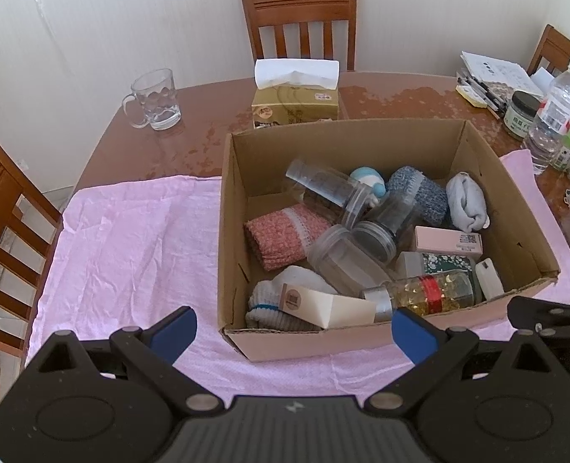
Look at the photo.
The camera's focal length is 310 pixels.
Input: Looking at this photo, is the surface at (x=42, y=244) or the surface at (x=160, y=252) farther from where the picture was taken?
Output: surface at (x=42, y=244)
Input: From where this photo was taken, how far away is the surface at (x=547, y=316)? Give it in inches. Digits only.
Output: 4
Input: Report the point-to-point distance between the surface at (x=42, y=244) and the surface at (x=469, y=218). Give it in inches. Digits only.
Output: 32
